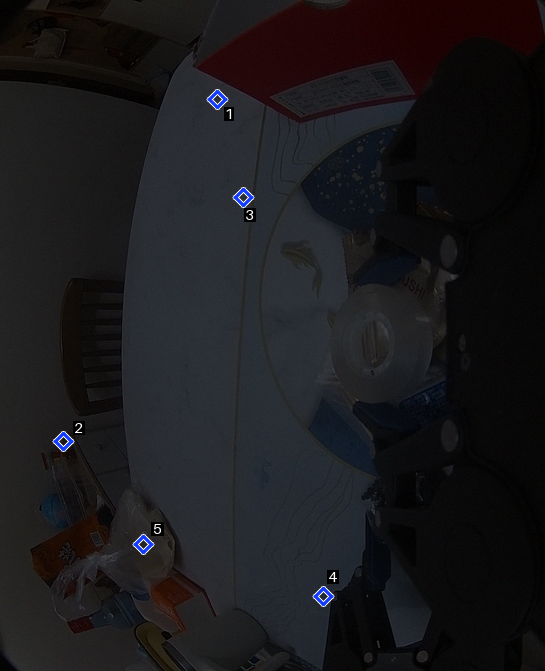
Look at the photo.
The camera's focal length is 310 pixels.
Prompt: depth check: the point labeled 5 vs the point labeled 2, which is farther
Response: point labeled 2

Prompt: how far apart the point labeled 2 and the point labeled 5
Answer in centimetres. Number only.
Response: 74.4

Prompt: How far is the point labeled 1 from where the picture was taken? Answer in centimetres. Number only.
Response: 28.1

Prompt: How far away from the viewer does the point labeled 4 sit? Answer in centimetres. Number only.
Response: 22.6

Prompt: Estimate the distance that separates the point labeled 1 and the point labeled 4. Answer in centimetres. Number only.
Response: 54.8

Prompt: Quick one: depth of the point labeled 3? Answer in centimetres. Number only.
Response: 25.2

